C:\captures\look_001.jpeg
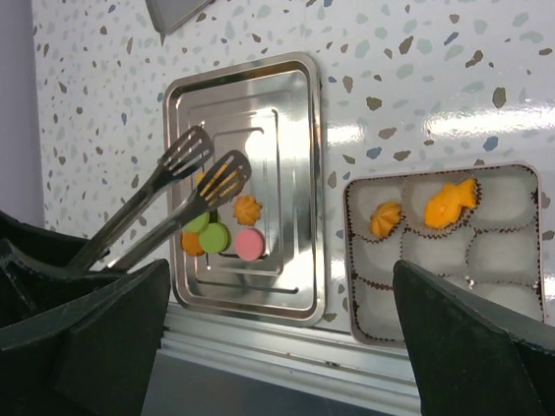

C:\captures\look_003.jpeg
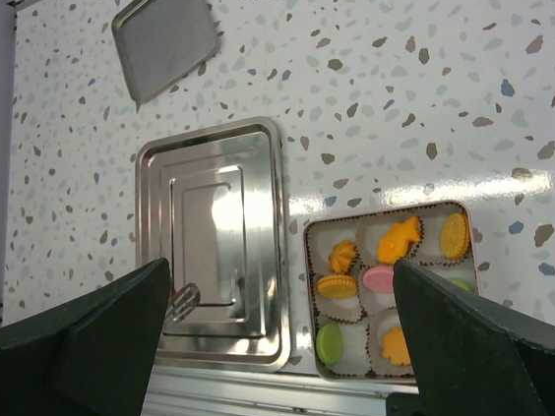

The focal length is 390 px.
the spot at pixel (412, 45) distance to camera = 47.9 cm
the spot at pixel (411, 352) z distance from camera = 12.6 cm
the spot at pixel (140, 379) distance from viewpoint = 11.9 cm
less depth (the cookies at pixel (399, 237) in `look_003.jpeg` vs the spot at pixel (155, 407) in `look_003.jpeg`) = the cookies at pixel (399, 237) in `look_003.jpeg`
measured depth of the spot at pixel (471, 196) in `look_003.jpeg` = 43.0 cm
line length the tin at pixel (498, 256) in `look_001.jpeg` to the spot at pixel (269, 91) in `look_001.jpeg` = 33.5 cm
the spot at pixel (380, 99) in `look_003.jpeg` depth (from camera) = 48.8 cm
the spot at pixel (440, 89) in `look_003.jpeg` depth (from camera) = 45.9 cm
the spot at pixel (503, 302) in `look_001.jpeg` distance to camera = 36.1 cm
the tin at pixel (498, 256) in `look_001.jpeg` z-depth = 36.0 cm
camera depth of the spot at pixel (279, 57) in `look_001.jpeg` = 49.4 cm
